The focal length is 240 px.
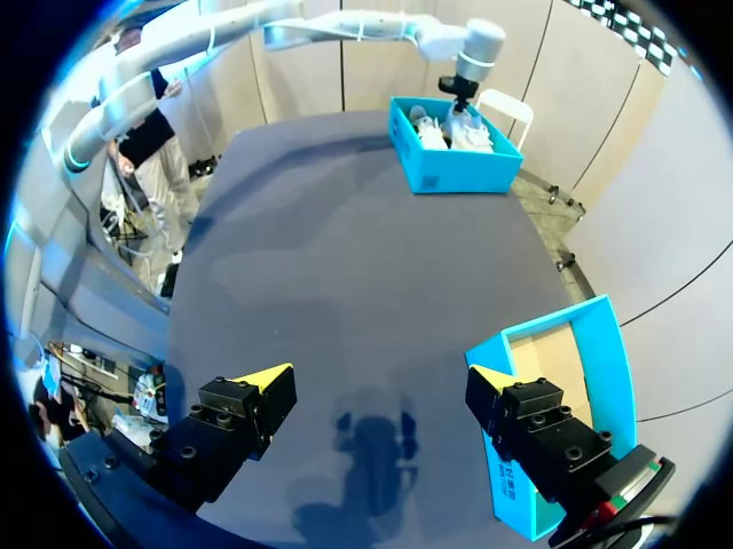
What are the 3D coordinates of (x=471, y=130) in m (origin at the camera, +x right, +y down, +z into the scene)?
(0.262, -0.442, 0.572)

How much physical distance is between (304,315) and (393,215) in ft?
1.00

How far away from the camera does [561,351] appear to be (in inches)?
16.22

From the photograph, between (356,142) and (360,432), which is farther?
(356,142)

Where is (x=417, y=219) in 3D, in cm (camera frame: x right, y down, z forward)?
(8.4, -14.8, 55.5)

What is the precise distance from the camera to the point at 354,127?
2.490 ft

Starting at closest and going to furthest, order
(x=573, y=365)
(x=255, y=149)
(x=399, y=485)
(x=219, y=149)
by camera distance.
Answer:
1. (x=399, y=485)
2. (x=573, y=365)
3. (x=255, y=149)
4. (x=219, y=149)

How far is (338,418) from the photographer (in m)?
0.35

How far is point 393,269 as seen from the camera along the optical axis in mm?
489

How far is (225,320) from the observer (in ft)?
1.37

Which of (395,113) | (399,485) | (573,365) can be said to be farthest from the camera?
(395,113)

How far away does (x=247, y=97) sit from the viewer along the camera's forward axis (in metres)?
1.37

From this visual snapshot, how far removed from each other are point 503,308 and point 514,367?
0.22 meters

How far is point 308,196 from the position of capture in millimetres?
579

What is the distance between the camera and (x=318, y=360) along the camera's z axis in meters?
0.40

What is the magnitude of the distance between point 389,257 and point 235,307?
0.34 meters

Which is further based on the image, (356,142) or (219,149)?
(219,149)

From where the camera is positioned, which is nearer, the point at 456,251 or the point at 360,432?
the point at 360,432

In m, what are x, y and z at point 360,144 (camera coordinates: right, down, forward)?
(-0.071, -0.451, 0.701)

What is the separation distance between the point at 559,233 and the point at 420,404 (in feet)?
6.61

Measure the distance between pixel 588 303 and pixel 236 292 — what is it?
2.288 ft

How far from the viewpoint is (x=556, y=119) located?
1270 millimetres

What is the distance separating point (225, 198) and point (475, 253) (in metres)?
0.71
